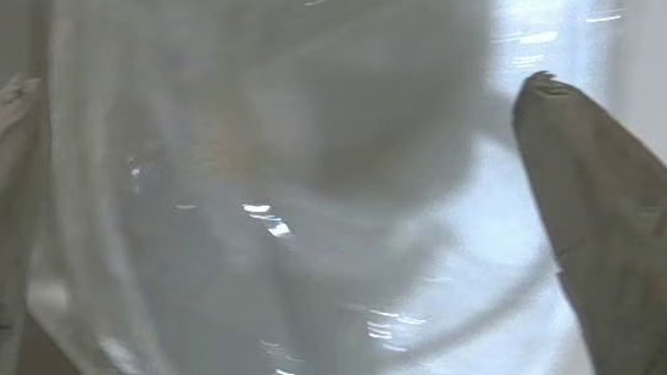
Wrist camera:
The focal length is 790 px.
[INFO] sensor-to-slipper pack located at (289,138) distance: 171 millimeters
[INFO] distance from camera to the surface at (68,11): 167 millimeters
[INFO] the surface at (185,101) / the slipper pack located at (289,138) distance: 24 millimeters
[INFO] distance from camera to the surface at (324,104): 168 millimeters
